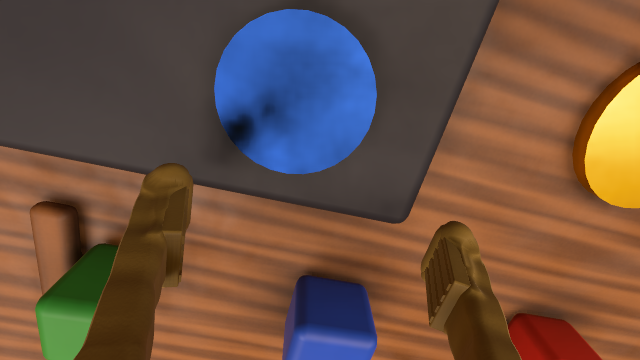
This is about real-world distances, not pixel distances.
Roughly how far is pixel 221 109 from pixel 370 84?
0.064 m

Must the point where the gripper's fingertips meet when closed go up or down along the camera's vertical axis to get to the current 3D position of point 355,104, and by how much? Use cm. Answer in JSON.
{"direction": "up", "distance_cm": 5.0}

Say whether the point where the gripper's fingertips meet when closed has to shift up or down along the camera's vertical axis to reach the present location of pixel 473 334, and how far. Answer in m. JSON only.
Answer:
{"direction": "down", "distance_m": 0.026}

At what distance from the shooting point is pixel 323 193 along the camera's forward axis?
6.40 inches

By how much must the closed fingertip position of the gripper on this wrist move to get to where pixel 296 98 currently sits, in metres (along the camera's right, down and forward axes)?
(-0.008, -0.052, -0.003)

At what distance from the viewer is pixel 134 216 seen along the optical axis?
0.309 ft

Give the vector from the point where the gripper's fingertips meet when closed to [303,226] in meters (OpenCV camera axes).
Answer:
(-0.010, 0.015, 0.084)

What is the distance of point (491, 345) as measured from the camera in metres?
0.082

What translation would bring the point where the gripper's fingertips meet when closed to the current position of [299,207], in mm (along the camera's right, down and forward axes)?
(-12, 1, 78)

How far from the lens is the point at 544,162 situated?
0.670 ft

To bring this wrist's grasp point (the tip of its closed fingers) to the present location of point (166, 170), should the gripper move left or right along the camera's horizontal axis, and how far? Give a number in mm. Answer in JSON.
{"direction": "left", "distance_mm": 53}

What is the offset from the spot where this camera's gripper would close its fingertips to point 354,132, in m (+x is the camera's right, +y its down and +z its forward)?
(0.017, -0.039, 0.004)

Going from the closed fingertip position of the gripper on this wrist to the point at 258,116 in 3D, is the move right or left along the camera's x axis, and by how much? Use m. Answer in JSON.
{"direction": "left", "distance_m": 0.025}

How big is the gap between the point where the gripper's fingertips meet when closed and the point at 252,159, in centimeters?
4.0

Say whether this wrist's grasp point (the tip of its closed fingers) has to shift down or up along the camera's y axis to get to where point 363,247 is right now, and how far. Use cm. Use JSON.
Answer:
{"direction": "down", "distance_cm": 3.1}

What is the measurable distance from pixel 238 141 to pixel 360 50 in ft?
0.210

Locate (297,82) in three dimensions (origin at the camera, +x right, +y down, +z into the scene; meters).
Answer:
(-0.009, -0.040, 0.129)

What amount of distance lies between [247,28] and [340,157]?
0.065m

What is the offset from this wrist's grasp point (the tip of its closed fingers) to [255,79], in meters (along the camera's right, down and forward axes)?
(-0.024, -0.059, -0.006)

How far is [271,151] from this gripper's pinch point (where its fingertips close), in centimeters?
3.7
